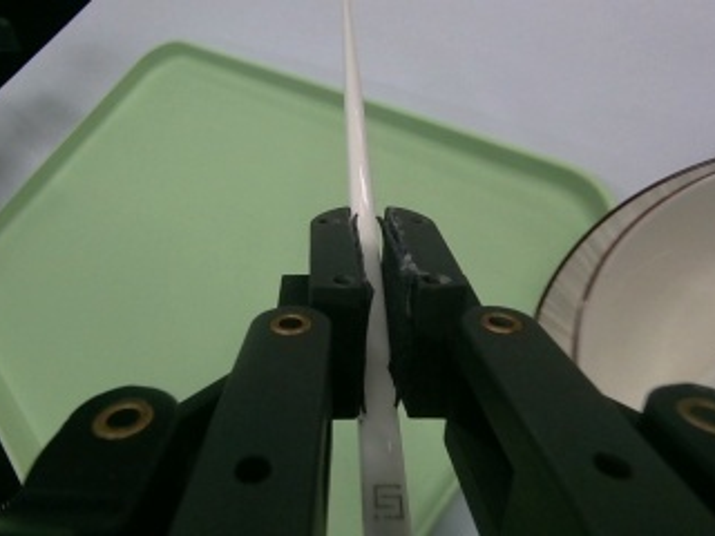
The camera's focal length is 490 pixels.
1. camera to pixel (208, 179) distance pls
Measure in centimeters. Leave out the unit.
30.3
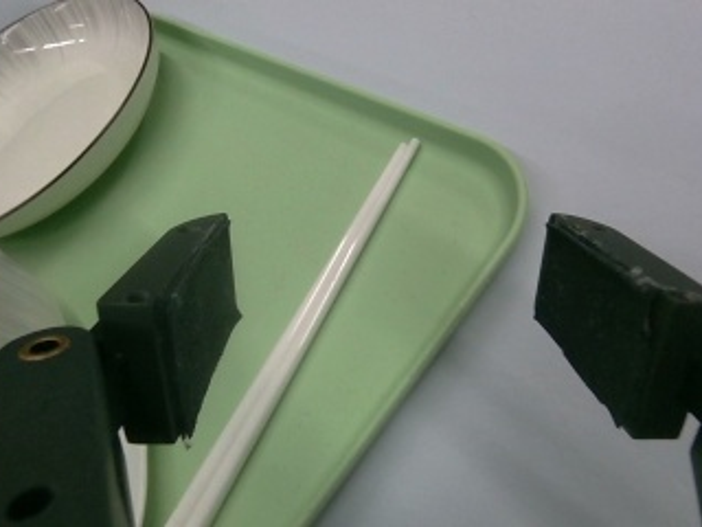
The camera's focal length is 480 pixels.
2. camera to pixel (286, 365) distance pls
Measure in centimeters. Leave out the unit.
16.9
